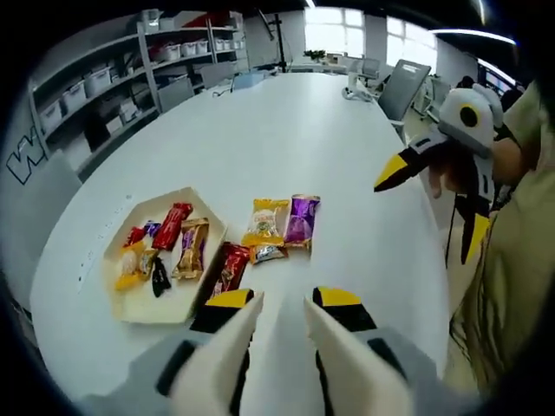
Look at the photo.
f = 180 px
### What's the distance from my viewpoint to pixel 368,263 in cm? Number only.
18.2

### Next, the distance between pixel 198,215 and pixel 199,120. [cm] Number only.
49.8

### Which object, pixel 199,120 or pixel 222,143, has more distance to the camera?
pixel 199,120

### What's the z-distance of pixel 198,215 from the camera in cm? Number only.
24.1

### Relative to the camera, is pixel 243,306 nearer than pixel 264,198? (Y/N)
Y

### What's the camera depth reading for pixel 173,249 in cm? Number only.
20.7

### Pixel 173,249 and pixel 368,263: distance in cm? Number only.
23.9

